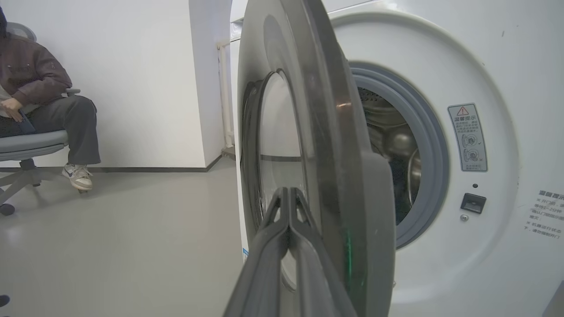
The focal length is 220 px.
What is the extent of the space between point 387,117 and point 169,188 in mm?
1329

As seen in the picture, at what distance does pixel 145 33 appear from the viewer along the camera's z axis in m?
1.39

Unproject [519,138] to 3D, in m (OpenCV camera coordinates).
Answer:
(0.219, -0.017, 0.192)

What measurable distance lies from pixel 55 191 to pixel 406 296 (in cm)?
176.3

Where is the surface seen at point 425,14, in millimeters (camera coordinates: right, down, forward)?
(148, -148, 218)

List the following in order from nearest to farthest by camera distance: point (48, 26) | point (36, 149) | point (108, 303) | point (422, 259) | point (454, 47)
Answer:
point (454, 47) → point (422, 259) → point (108, 303) → point (36, 149) → point (48, 26)

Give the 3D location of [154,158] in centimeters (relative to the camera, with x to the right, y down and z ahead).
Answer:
(-95.6, 0.8, 162.2)

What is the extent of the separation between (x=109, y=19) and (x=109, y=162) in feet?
3.27

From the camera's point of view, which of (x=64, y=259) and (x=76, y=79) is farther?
(x=76, y=79)

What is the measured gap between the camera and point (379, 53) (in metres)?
0.27

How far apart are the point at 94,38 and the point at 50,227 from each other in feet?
4.04

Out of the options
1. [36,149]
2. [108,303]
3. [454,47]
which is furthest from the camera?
[36,149]

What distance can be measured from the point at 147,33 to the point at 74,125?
0.72m

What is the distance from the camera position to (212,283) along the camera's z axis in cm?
65.9

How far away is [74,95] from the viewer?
121.3 cm

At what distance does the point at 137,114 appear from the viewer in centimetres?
152.9

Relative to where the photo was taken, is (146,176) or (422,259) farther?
(146,176)

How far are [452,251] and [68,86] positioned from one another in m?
1.84

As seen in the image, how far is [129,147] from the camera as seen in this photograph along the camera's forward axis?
1.59 meters

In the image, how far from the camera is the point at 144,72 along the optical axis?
145.2 cm

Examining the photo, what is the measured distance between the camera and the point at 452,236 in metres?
0.26

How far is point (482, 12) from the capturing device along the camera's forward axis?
0.616 feet

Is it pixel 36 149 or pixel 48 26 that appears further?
pixel 48 26
